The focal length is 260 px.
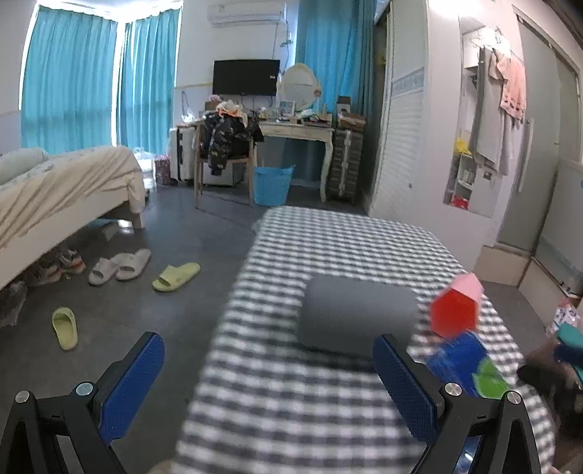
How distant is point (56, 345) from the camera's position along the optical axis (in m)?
0.597

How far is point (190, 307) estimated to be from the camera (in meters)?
0.963

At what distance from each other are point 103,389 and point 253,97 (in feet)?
9.665

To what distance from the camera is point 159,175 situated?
2.580 metres

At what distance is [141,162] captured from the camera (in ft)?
7.677

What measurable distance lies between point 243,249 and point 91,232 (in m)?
1.176

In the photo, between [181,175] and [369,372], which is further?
[181,175]

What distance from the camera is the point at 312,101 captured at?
2.399m

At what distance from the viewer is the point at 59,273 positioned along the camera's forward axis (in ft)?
3.056

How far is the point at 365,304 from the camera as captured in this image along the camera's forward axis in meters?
0.199

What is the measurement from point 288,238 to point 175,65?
3.231 metres

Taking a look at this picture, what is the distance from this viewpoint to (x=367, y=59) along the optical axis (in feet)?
7.000

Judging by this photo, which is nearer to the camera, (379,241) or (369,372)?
(369,372)

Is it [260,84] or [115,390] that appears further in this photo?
[260,84]

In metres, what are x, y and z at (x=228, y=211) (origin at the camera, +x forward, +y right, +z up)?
(1.972, -0.492, 0.208)

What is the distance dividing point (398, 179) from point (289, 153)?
145.4cm

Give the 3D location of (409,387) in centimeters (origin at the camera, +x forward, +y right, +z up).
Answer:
(7.2, 4.3, -5.1)

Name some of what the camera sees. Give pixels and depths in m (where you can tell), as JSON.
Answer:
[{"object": "grey cup", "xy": [356, 319], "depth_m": 0.194}, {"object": "bed", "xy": [28, 202]}]
